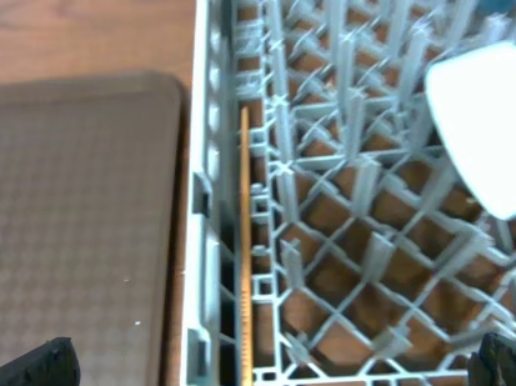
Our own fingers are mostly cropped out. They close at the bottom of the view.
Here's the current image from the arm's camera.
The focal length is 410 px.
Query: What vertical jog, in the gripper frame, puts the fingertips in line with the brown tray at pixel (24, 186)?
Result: down 5.6 cm
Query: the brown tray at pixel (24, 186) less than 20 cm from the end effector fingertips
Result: no
